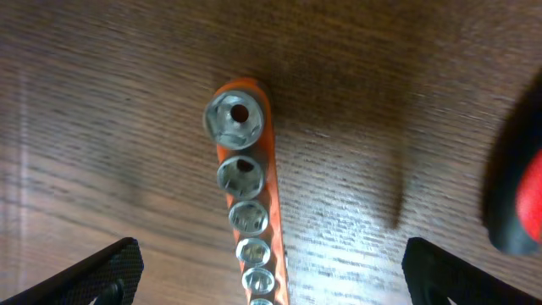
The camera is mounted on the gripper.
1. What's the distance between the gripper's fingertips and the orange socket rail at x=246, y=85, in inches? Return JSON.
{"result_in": 2}
